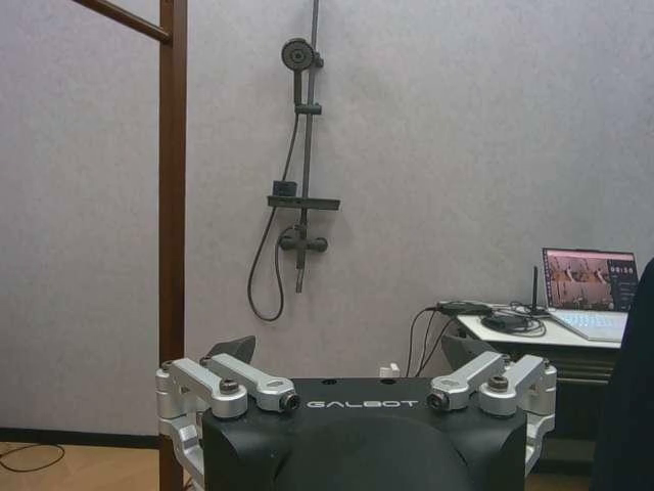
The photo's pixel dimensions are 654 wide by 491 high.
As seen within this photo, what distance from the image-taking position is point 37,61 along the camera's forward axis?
5.278 ft

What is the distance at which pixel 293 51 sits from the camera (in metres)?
1.398

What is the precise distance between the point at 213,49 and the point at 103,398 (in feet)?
5.055

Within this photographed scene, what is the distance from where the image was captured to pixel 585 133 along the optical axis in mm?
1612

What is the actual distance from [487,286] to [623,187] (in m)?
0.678

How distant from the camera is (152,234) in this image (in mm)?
1640

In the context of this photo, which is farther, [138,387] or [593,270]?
[138,387]

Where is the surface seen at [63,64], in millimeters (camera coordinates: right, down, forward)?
(-1067, -751, 1608)

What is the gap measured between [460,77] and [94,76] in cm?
146.7

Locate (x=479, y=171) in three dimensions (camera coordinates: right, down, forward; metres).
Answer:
(0.611, -0.326, 1.632)

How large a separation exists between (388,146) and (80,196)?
1.287m

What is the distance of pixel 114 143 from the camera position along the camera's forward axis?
5.371ft

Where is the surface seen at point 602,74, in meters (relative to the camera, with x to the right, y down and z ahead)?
(1.085, -0.705, 1.589)

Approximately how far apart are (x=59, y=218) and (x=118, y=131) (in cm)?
44.0

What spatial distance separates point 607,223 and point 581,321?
1.863ft

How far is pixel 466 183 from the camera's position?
5.372ft

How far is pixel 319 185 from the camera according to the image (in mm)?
1645

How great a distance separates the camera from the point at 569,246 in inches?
65.27

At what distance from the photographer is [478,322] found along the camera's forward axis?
133.9cm
